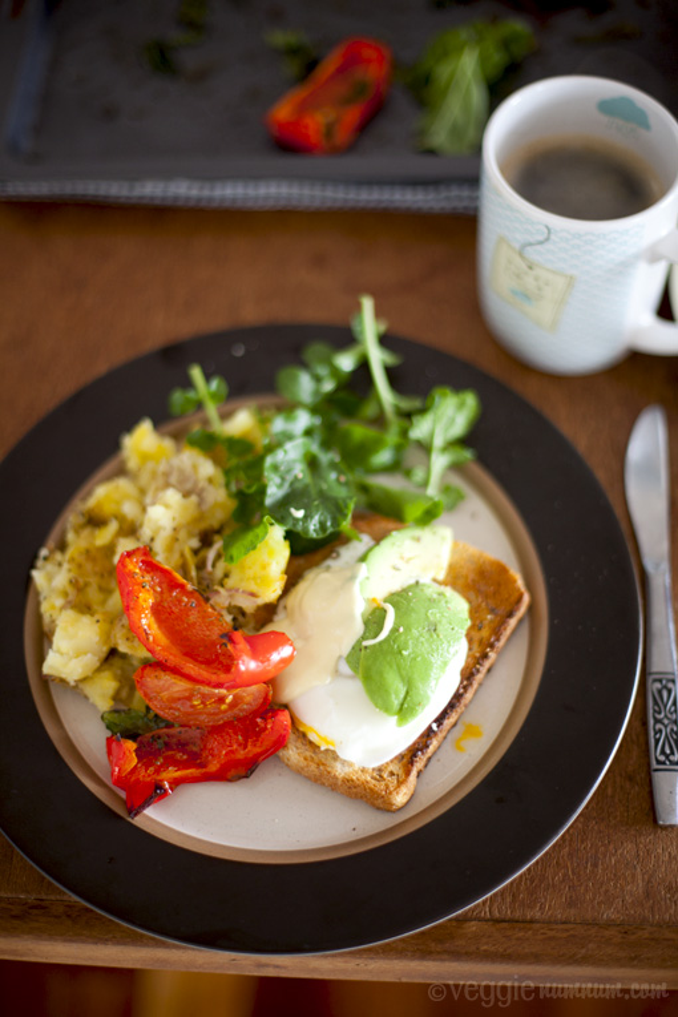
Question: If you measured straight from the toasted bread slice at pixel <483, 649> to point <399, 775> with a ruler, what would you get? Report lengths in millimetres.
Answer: 66

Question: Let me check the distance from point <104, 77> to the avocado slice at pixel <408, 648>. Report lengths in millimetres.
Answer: 448

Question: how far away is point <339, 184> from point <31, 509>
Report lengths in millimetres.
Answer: 254

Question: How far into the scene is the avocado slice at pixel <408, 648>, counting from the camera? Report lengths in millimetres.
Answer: 465

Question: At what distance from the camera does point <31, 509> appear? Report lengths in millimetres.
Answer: 549

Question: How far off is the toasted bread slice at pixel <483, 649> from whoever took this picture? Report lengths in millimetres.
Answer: 503

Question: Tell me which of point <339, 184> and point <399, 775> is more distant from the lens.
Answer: point <339, 184>

